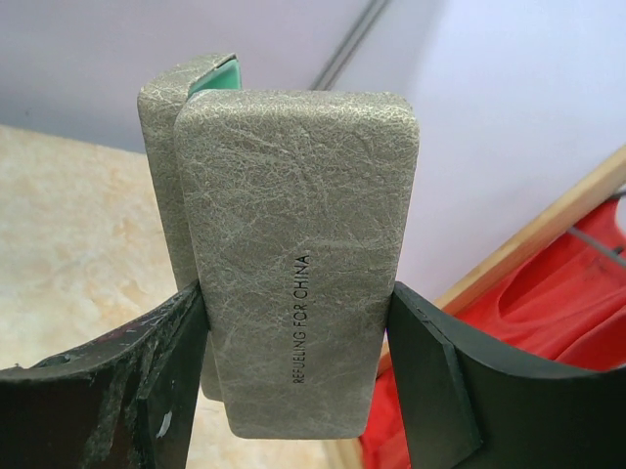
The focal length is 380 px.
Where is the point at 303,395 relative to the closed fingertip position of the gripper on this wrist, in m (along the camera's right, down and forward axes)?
(0.000, 0.043, 0.003)

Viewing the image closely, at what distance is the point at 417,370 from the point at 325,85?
0.87 m

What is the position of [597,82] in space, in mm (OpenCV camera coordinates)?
(426, -233, 568)

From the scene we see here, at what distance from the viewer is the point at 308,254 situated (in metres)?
0.12

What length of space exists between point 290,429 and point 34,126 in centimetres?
72.5

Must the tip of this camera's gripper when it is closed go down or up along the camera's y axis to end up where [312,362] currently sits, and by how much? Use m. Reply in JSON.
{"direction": "down", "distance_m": 0.027}

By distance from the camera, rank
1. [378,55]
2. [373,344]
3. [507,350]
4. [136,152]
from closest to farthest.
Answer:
[507,350] → [373,344] → [136,152] → [378,55]

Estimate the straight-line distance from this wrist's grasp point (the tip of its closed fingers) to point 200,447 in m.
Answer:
0.36

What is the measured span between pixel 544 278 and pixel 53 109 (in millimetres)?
796

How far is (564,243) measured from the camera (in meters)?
0.47

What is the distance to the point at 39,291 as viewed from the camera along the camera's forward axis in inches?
16.99

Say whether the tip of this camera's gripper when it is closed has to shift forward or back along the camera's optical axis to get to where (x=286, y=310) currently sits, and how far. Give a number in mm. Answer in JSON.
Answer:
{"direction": "back", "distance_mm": 20}

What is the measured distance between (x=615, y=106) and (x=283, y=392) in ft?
2.15

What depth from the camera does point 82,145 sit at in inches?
25.68

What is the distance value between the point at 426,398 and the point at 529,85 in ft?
2.26

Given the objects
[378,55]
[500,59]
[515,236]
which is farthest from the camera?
[378,55]

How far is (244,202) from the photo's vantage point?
0.11 meters

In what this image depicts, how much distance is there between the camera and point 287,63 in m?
0.82

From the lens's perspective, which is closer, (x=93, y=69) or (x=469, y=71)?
(x=93, y=69)

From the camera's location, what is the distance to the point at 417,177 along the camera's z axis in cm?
75.7

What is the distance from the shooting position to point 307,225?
11.1 centimetres

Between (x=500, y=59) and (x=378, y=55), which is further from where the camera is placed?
(x=378, y=55)

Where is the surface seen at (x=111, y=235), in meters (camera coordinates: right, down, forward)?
(-0.292, -0.002, 0.551)

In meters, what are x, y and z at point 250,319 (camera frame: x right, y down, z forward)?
(-0.021, 0.028, 0.131)

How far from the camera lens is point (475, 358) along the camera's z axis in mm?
77

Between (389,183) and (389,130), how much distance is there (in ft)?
0.05

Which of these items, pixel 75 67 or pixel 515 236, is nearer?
pixel 515 236
